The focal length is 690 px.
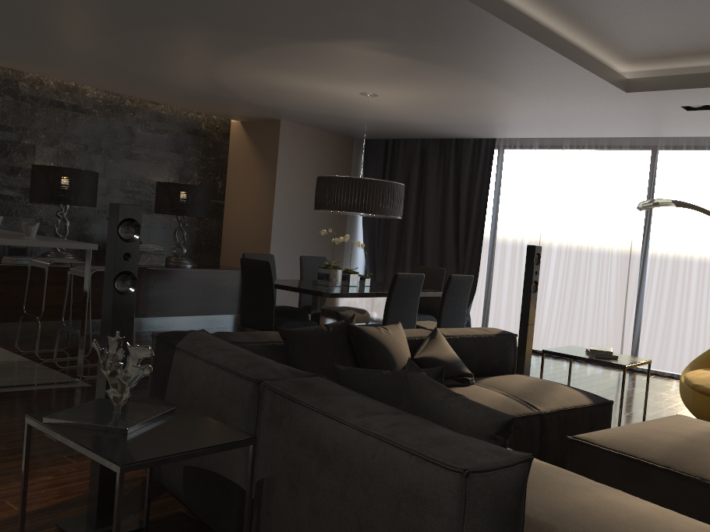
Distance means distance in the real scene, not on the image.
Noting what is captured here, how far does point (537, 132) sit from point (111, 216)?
543 centimetres

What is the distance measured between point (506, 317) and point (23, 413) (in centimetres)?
551

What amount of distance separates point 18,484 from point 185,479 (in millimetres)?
866

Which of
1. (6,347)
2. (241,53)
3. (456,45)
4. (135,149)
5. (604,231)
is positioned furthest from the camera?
(135,149)

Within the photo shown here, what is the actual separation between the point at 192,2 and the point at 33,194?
143 inches

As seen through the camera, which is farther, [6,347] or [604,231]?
[604,231]

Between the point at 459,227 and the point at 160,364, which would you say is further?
the point at 459,227

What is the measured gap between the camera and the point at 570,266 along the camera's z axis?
25.3ft

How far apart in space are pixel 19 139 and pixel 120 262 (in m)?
5.23

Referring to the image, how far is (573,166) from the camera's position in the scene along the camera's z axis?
25.4ft

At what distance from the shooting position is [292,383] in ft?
8.03

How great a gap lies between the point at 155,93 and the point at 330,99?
2.00 m

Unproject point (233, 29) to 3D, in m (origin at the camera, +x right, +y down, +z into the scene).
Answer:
(-0.79, -1.56, 4.64)

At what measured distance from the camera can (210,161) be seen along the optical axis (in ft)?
28.7

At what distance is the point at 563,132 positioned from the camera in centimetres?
705

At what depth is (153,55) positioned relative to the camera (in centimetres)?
566

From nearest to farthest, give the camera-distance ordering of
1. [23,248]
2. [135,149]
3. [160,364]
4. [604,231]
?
[160,364], [23,248], [604,231], [135,149]

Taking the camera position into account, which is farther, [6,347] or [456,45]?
[6,347]

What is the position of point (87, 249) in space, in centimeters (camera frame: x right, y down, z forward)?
(-188, -12, 511)

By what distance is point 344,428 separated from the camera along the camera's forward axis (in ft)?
6.88

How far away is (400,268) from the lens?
9010mm

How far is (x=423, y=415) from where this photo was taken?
7.35 ft

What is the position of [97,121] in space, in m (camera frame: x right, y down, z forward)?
(-2.74, -1.55, 7.73)
